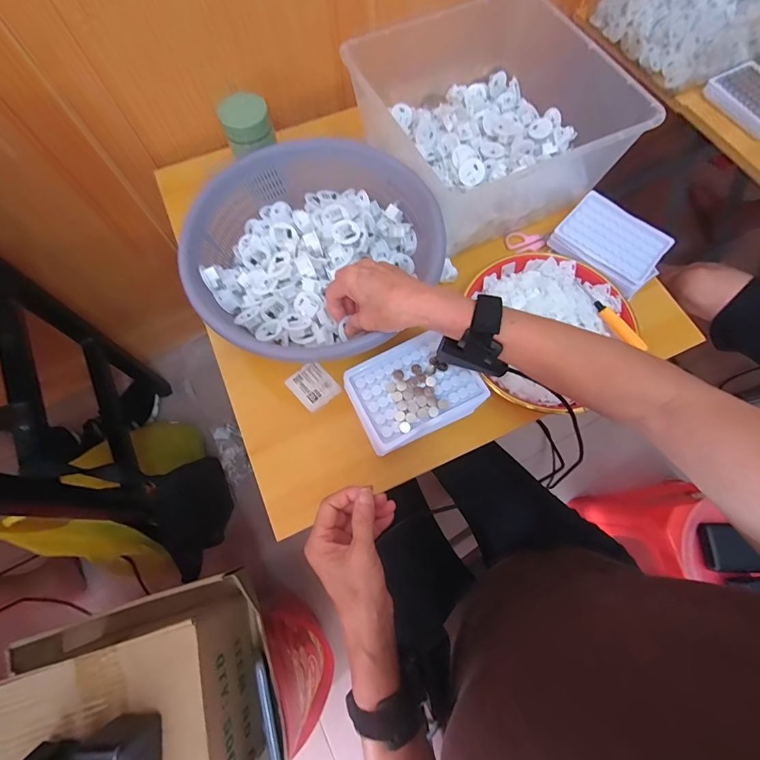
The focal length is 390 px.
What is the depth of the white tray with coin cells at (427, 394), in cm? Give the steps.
Endpoints: (364, 430), (479, 374)
Real size: about 13.9 cm
Size in the image = sqrt((479 - 364)^2 + (430 - 374)^2) = 128 px
Depth = focal length * real size / size in the image = 390 * 13.9 / 128 = 42.4 cm
